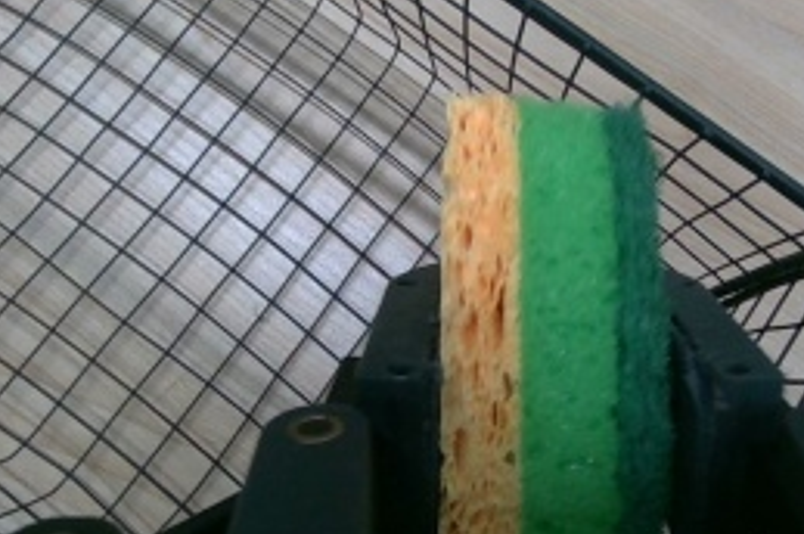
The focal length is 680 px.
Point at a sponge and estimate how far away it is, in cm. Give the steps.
Position in the image: (554, 429)
Edges: (444, 371), (664, 374)
Span in pixels = √((664 - 444)² + (374 - 371)²) = 220 px
Actual span ≈ 2.5 cm
Distance from the camera = focal length × actual span / span in pixels = 680 × 2.5 / 220 = 7.7 cm
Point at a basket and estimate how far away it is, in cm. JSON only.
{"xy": [135, 122], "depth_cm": 18.8}
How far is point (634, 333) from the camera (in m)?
0.076
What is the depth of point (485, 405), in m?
0.075
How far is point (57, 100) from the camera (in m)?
0.188
